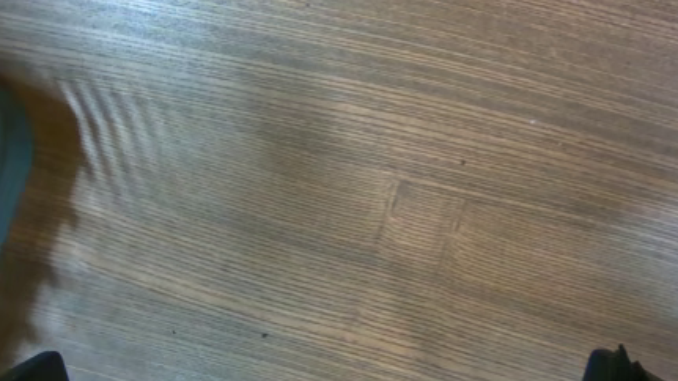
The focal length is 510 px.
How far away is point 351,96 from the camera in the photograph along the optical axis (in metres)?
0.28

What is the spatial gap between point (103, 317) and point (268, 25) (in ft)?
0.62

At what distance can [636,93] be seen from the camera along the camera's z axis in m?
0.27

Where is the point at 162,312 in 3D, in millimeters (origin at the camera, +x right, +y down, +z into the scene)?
(-100, 69, 286)

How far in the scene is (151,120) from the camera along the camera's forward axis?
280 mm

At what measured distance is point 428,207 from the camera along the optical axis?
276mm

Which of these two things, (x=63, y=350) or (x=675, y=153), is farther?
(x=63, y=350)

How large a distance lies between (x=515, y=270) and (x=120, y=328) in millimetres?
223

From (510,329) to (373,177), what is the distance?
0.365 feet

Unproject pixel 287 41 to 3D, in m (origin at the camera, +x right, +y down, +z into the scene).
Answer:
(-0.028, -0.080, 0.275)

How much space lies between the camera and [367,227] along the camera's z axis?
0.28 m

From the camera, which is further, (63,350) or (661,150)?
(63,350)

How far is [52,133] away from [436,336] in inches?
9.55

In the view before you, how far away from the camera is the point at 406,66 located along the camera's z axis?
273 mm

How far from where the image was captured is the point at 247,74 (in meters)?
0.28

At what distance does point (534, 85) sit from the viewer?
0.27 metres

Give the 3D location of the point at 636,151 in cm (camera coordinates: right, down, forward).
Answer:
(15.5, -2.0, 26.9)

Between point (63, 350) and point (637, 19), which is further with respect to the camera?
point (63, 350)

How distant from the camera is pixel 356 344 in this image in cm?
28.1

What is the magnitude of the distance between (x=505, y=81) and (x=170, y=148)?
0.18m

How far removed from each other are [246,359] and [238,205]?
8.7 cm
